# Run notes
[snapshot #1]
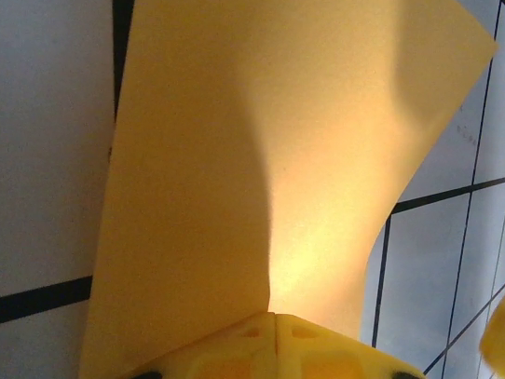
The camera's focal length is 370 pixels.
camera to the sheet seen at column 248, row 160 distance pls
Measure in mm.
78 mm
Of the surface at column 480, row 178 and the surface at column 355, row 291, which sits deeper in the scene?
the surface at column 480, row 178
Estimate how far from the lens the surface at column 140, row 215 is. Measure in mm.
64 mm
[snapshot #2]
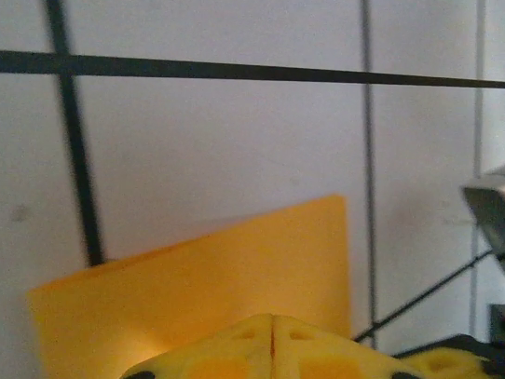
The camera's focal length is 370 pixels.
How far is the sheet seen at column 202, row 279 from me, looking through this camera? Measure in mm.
97 mm
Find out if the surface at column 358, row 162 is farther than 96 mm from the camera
yes
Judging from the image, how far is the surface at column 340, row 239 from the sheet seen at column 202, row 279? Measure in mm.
56 mm
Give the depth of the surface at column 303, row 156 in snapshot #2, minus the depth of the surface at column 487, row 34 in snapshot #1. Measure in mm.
-60 mm
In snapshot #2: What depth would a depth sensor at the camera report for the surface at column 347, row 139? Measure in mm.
129 mm
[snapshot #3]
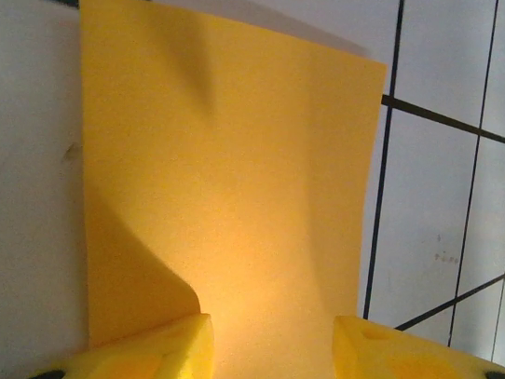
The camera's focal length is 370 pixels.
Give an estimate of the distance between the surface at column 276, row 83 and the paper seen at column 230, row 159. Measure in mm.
25 mm
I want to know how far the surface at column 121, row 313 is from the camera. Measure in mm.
80 mm
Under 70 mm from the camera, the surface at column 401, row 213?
no
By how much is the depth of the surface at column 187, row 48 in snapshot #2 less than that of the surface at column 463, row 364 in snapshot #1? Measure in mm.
165 mm
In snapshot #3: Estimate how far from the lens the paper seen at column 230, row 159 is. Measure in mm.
94 mm
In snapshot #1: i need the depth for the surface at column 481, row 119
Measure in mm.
195 mm
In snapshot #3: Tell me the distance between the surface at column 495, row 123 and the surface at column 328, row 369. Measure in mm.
184 mm
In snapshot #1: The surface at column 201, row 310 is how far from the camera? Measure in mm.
77 mm
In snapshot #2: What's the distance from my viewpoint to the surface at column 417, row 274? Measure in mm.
168 mm
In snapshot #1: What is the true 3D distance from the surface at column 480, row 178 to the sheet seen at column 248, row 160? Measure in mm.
188 mm
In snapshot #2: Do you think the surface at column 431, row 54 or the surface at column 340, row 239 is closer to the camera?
the surface at column 340, row 239
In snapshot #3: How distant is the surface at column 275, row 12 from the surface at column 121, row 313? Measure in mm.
84 mm
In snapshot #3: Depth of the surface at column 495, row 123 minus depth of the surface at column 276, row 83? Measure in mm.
121 mm
